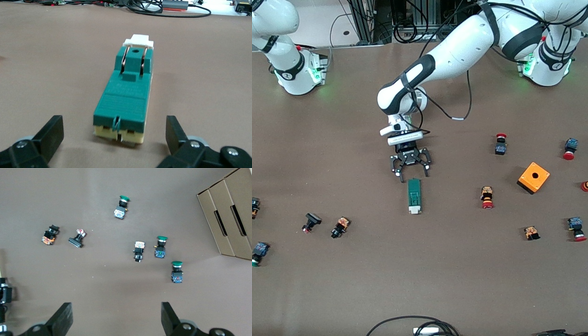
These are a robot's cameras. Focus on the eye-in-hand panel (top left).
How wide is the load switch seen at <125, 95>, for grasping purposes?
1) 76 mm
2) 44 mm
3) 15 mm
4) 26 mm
2
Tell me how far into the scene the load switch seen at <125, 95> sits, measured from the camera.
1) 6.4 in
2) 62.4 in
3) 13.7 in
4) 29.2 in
1
